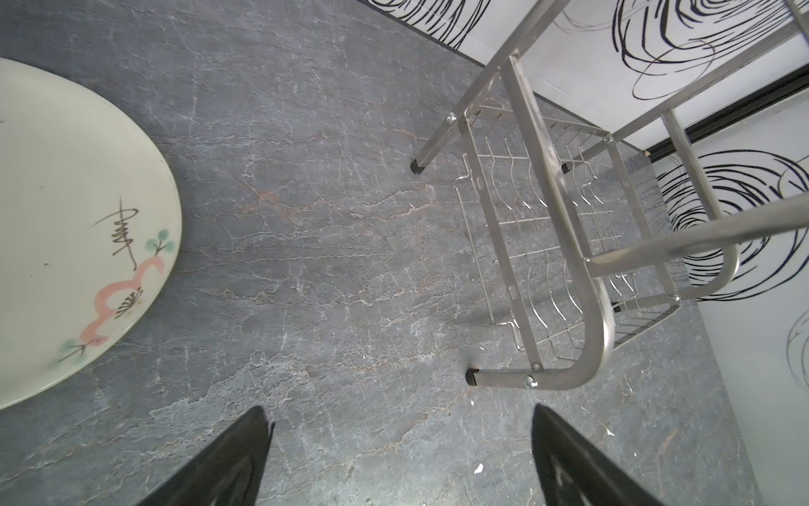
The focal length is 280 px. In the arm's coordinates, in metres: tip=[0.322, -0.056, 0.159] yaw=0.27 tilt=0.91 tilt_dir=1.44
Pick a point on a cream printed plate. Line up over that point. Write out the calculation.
Cream printed plate: at (91, 222)
Spot straight below the gripper: (312, 389)
Offset right in the image ≈ -0.153 m
Offset up in the image ≈ 0.099 m
Image right, in the arm's axes = (cos(yaw), sin(yaw)) = (cos(0.27), sin(0.27)) = (0.964, 0.267)
Image up, in the arm's axes = (-sin(yaw), cos(yaw)) = (-0.267, 0.964)
Move = offset right × image right + offset up × image up = -0.153 × (0.964, 0.267) + 0.099 × (-0.267, 0.964) = (-0.174, 0.055) m
Target = tip + move = (0.322, -0.056) + (-0.174, 0.055) = (0.148, -0.001) m
Distance to move = √((-0.174)² + 0.055²) = 0.182 m
Lined up before moving (within 0.02 m)? 0.182 ≥ 0.02, so no
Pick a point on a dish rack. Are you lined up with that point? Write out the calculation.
Dish rack: at (579, 257)
Spot straight below the gripper: (312, 389)
Offset right in the image ≈ 0.128 m
Offset up in the image ≈ 0.075 m
Image right, in the arm's axes = (cos(yaw), sin(yaw)) = (cos(0.27), sin(0.27)) = (0.964, 0.267)
Image up, in the arm's axes = (-sin(yaw), cos(yaw)) = (-0.267, 0.964)
Move = offset right × image right + offset up × image up = 0.128 × (0.964, 0.267) + 0.075 × (-0.267, 0.964) = (0.103, 0.106) m
Target = tip + move = (0.322, -0.056) + (0.103, 0.106) = (0.425, 0.050) m
Distance to move = √(0.103² + 0.106²) = 0.148 m
Lined up (within 0.02 m)? 0.148 ≥ 0.02, so no
